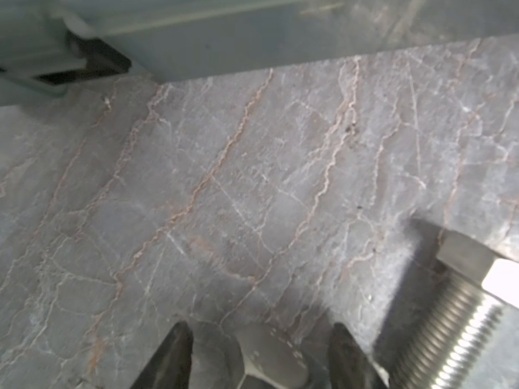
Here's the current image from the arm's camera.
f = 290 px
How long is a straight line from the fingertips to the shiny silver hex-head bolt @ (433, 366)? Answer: 51 millimetres
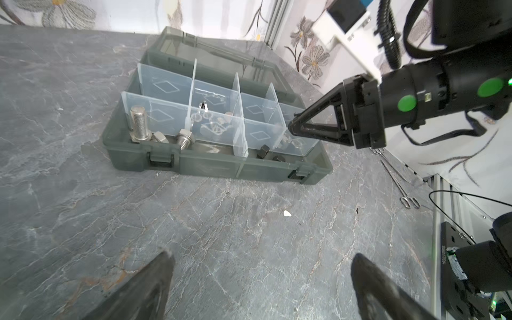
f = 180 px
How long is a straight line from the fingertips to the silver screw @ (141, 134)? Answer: 201 millimetres
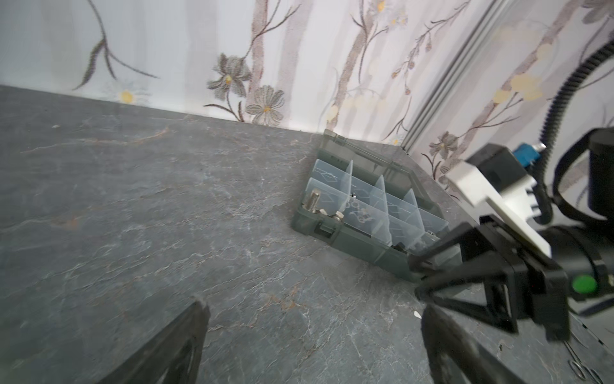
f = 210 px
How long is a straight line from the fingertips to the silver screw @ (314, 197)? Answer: 249 millimetres
